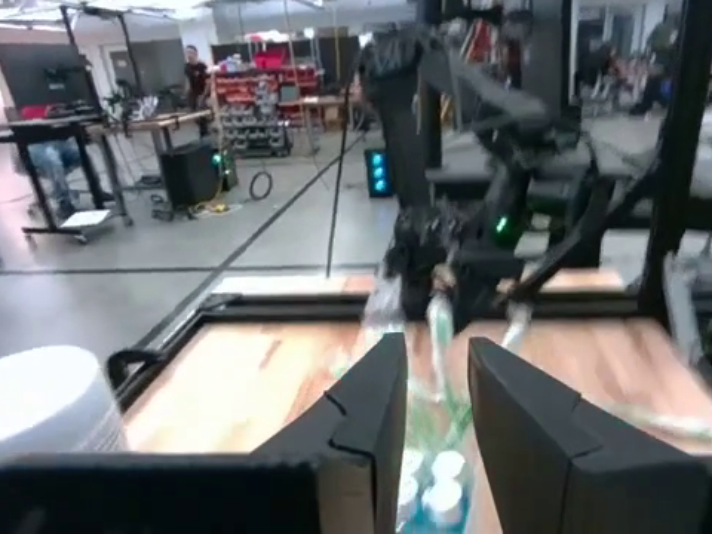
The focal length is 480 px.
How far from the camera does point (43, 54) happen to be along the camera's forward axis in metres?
3.696

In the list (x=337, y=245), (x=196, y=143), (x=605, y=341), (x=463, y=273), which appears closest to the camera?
(x=463, y=273)

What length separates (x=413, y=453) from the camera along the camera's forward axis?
18.36 inches

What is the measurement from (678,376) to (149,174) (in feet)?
16.466

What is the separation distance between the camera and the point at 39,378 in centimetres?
33.4

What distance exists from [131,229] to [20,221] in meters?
1.085

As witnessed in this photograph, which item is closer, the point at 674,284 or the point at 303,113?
the point at 674,284

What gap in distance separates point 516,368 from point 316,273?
3.113 meters

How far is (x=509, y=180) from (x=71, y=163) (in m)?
4.479

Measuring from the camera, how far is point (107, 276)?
11.278ft

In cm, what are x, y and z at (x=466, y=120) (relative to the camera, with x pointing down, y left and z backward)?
(-17.1, -13.0, -55.5)

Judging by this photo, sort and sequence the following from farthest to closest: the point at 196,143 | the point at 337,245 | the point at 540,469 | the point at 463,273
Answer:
1. the point at 196,143
2. the point at 337,245
3. the point at 463,273
4. the point at 540,469

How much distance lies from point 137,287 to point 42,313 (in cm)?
53.2

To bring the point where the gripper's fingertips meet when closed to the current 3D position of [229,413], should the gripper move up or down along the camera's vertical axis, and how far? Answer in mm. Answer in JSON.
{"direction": "down", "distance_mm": 163}

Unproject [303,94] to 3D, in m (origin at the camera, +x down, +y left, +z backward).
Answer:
(-1.723, 0.515, -4.854)

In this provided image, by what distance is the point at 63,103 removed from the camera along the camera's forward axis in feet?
12.565

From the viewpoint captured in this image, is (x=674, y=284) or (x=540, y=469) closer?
(x=540, y=469)

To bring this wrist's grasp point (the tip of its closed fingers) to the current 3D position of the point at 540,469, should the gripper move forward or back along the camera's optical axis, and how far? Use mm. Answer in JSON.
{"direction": "back", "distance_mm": 45}

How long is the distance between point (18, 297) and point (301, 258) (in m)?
1.824

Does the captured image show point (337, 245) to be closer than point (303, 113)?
Yes

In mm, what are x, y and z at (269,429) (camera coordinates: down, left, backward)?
(193, 102, -577)

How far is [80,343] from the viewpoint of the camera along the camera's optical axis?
262.4cm

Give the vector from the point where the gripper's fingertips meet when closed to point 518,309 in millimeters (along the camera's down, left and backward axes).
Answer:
(45, -232, -615)

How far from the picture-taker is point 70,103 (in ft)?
12.620

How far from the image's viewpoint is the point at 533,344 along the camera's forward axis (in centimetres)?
66.7

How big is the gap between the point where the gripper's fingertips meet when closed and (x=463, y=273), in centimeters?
42.5

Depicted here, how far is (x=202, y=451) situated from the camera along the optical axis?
554 mm
